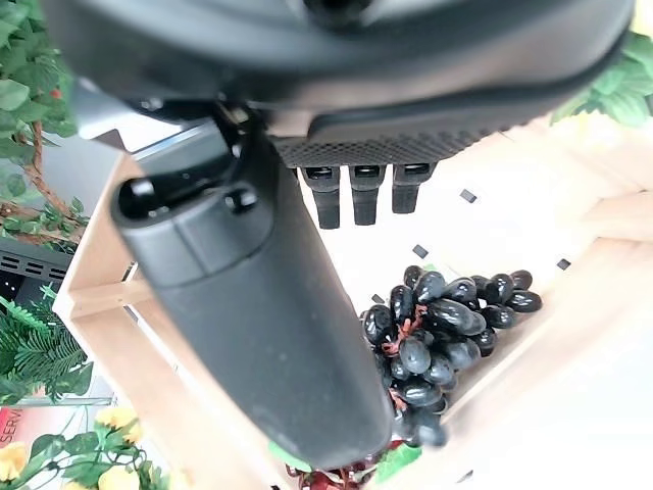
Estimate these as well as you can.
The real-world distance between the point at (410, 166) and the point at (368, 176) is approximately 2.4cm.
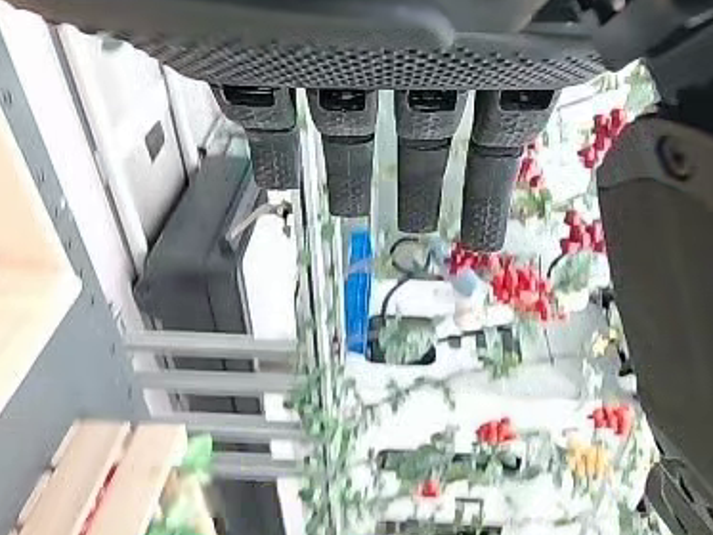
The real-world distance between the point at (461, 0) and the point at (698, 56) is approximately 2.7cm.
